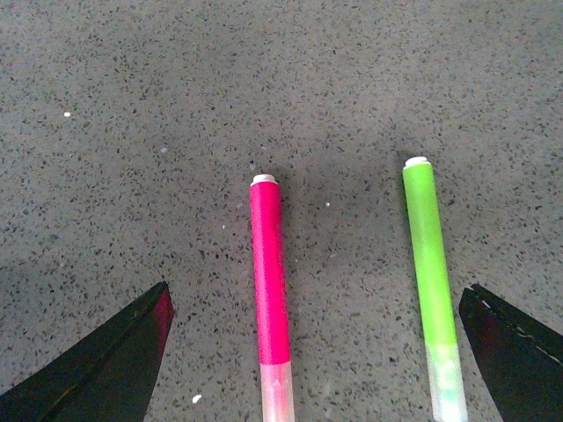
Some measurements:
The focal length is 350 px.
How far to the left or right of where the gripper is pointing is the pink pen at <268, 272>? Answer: Left: 1.5 cm.
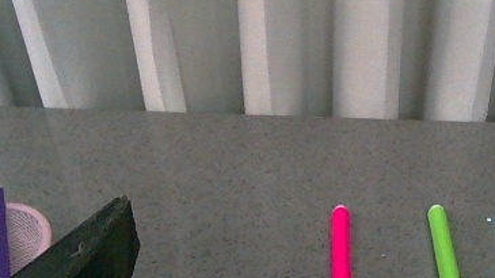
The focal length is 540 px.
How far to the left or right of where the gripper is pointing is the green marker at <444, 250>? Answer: Right: 10.6 cm.
